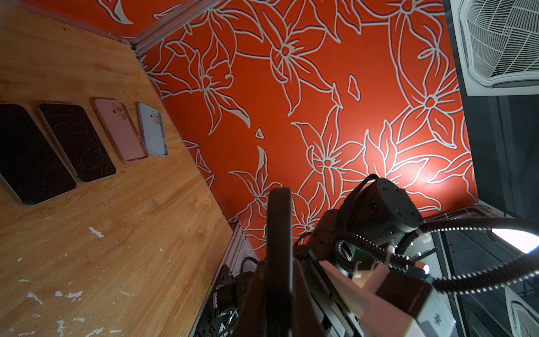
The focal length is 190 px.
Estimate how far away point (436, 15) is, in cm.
58.2
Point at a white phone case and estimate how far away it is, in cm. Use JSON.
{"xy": [150, 120], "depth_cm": 56.1}
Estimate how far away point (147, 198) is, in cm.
46.4
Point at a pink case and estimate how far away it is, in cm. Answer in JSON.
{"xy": [113, 114], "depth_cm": 45.4}
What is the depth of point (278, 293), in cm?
7.3
